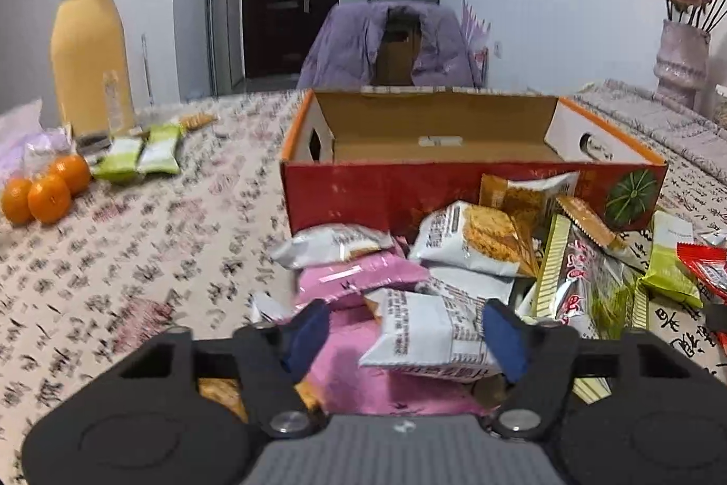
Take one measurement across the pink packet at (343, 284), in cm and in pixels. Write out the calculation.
Real span ≈ 7.0 cm
Endpoints: (297, 295), (422, 267)
Span in pixels = √((422 - 297)² + (295 - 267)²) = 128 px
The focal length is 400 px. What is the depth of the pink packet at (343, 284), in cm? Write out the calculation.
Depth = focal length × real span / span in pixels = 400 × 7.0 / 128 = 21.9 cm
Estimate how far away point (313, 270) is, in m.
0.227
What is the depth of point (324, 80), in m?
1.221
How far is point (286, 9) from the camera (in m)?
4.076
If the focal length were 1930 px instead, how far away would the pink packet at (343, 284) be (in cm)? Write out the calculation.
Depth = focal length × real span / span in pixels = 1930 × 7.0 / 128 = 105.5 cm
